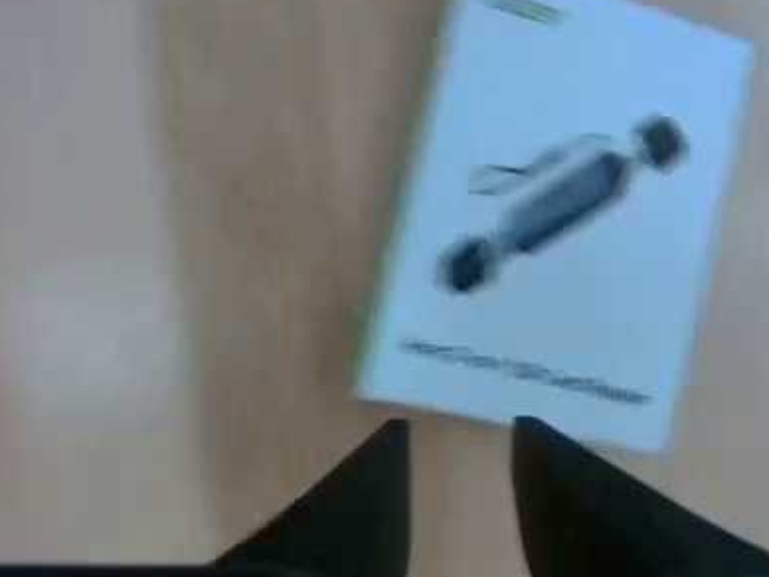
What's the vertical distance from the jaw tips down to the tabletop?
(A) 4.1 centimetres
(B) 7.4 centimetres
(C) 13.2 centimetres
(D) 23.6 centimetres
B

